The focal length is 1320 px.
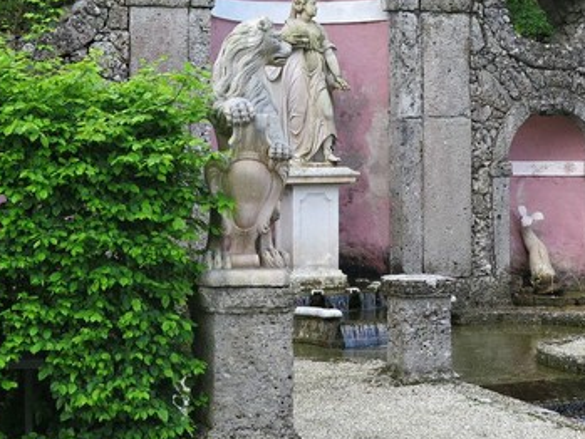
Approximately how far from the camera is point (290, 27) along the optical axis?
555 inches

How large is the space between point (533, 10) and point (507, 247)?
9105mm

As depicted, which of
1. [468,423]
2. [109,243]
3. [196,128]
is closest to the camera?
[109,243]

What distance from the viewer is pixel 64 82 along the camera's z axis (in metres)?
5.96

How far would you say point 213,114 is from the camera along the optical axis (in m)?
6.48

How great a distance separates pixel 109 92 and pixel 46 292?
935 millimetres

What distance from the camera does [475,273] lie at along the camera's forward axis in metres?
14.6

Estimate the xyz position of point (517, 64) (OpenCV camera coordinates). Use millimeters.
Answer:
(2540, -1753, 14726)

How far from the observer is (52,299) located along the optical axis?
19.5 feet

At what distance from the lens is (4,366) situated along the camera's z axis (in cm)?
585

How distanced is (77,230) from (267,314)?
0.94m

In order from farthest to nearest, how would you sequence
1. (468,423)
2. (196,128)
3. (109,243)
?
(196,128) → (468,423) → (109,243)

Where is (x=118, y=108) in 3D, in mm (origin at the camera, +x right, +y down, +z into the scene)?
(-793, -510, 6078)

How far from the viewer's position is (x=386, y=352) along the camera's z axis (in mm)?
11479

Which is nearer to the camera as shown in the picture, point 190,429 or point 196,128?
point 190,429

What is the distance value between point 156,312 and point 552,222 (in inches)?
403

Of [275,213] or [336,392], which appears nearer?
[275,213]

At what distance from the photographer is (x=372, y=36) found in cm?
1499

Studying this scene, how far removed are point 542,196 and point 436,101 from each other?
2054 mm

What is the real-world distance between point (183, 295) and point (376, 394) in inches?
137

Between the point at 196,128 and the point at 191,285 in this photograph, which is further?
the point at 196,128

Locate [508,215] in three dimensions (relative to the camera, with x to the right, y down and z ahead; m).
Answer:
(2.44, -0.04, 14.76)

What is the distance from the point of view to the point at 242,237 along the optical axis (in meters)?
6.29
